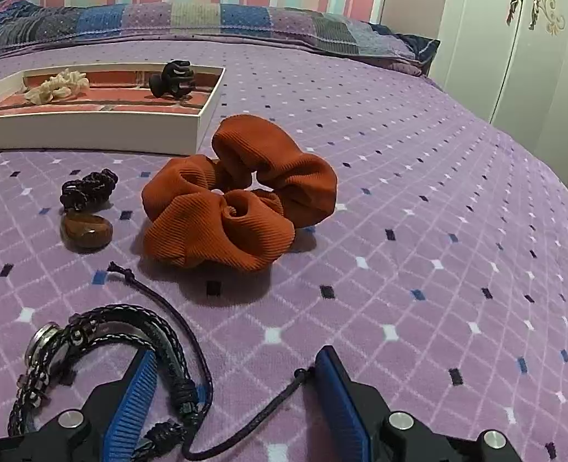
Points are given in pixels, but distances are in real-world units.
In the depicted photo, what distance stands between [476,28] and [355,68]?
696 millimetres

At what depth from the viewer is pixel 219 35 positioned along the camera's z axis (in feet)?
3.106

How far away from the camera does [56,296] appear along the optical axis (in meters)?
0.119

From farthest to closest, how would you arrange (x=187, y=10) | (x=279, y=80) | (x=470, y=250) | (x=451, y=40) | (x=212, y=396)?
(x=451, y=40), (x=187, y=10), (x=279, y=80), (x=470, y=250), (x=212, y=396)

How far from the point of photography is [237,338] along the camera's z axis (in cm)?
12.4

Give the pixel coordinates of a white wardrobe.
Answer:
(536, 13)

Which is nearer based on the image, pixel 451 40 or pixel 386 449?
pixel 386 449

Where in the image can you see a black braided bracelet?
(166,343)

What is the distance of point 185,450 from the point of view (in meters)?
0.082

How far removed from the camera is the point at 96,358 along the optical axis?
10.1 cm

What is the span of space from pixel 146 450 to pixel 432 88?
3.854ft

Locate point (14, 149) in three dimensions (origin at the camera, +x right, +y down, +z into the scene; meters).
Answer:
(-0.231, -0.081, 0.225)

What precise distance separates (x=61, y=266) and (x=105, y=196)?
0.053 metres

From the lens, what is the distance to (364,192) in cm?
24.5

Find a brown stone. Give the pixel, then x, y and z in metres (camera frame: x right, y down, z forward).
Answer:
[87, 234], at (-0.093, 0.000, 0.143)

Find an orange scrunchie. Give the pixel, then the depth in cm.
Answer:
[238,209], 13.8 cm

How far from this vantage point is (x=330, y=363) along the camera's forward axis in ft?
0.341

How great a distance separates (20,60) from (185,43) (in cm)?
50.6

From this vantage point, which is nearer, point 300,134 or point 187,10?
point 300,134

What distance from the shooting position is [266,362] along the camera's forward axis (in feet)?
0.384

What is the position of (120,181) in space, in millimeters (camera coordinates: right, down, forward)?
(-104, -34, 201)
